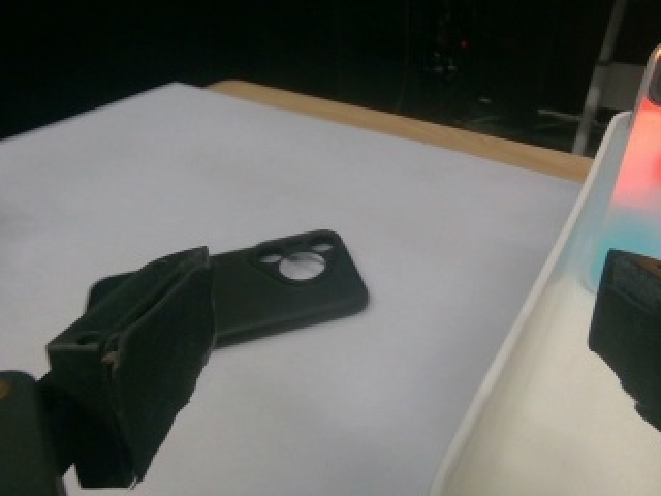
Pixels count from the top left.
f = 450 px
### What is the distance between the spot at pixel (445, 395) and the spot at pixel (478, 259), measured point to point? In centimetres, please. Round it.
11

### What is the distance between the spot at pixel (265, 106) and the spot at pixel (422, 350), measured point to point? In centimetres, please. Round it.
41

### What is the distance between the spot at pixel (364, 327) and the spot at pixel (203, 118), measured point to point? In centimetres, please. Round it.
38

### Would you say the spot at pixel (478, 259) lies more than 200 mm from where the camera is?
Yes.

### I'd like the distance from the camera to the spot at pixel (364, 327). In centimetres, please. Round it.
26

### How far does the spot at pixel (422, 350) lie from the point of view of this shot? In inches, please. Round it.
10

